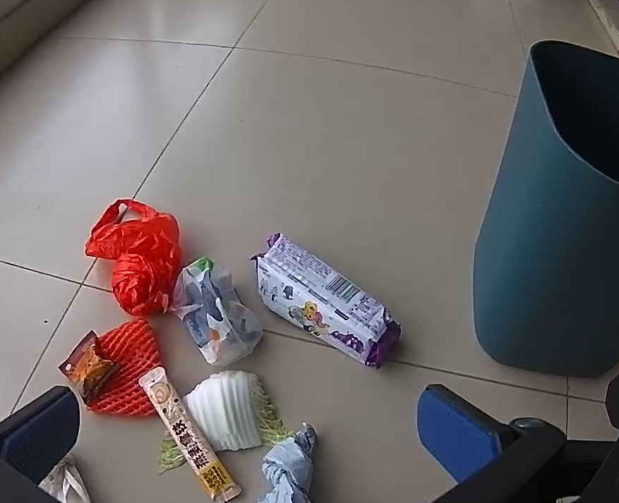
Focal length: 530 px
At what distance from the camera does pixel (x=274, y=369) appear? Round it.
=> 0.55 metres
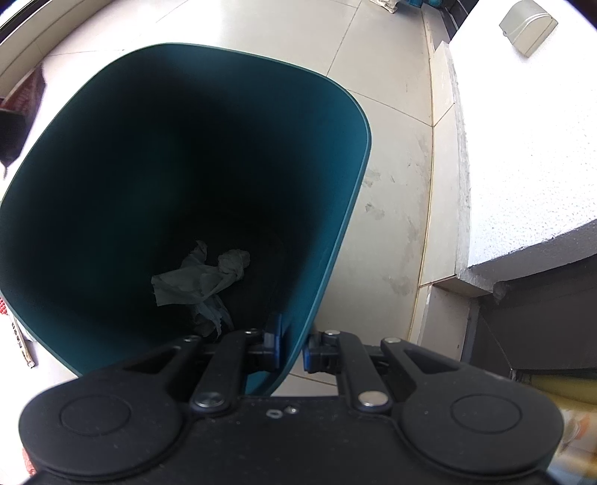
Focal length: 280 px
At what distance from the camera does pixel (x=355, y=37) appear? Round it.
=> 0.63 metres
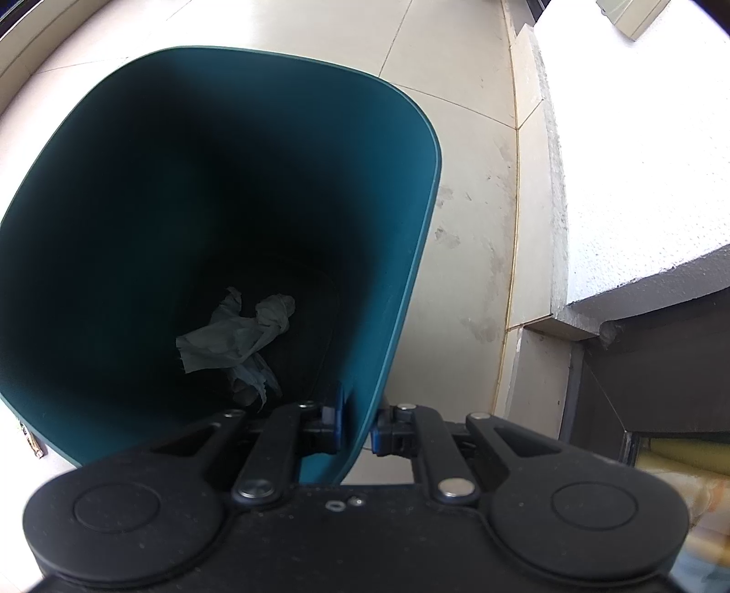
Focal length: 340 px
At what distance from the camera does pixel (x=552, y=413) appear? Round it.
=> 0.39 metres
